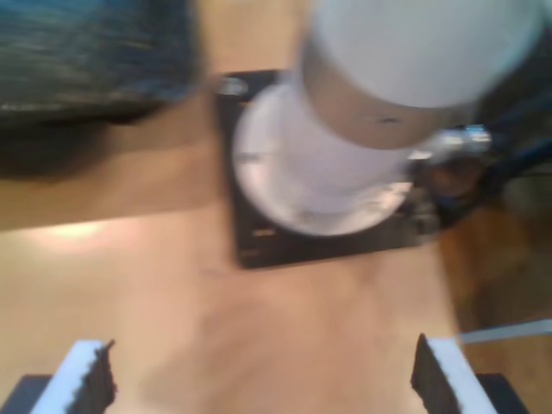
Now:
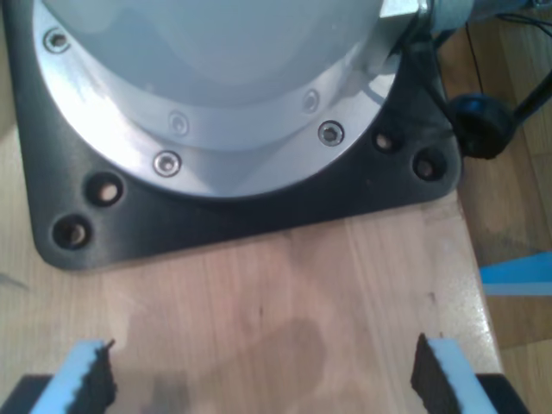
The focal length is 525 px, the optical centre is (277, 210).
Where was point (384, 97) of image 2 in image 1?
[399, 192]
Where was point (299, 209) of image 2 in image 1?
[357, 245]
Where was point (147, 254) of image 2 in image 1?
[283, 263]
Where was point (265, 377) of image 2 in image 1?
[340, 329]
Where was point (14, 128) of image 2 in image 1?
[217, 197]
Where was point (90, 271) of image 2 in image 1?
[254, 270]
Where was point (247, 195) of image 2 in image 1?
[335, 235]
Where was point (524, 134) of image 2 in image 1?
[470, 229]
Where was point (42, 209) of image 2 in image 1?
[233, 237]
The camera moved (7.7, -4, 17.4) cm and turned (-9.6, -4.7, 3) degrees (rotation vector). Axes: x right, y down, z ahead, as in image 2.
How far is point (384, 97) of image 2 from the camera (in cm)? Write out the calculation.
In image 1: (399, 192)
Lens distortion: small
Corrected for the turn = (399, 192) rotated by (9.6, 4.7, -3) degrees = (445, 93)
Disparity in x = 445 - 384 = 61 px
Pixels from centre = 445 - 277 = 168 px
Depth = (focal length * move right - pixels from centre * move ahead) / disparity = (525 * 7.7 - 168 * 17.4) / 61 = (4042.5 - 2923.2) / 61 = 1119.3 / 61 = 18.3 cm
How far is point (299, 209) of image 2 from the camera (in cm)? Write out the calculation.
In image 1: (357, 245)
Lens distortion: small
Corrected for the turn = (357, 245) rotated by (9.6, 4.7, -3) degrees = (402, 151)
Disparity in x = 402 - 299 = 103 px
Pixels from centre = 402 - 277 = 125 px
Depth = (focal length * move right - pixels from centre * move ahead) / disparity = (525 * 7.7 - 125 * 17.4) / 103 = (4042.5 - 2175) / 103 = 1867.5 / 103 = 18.1 cm
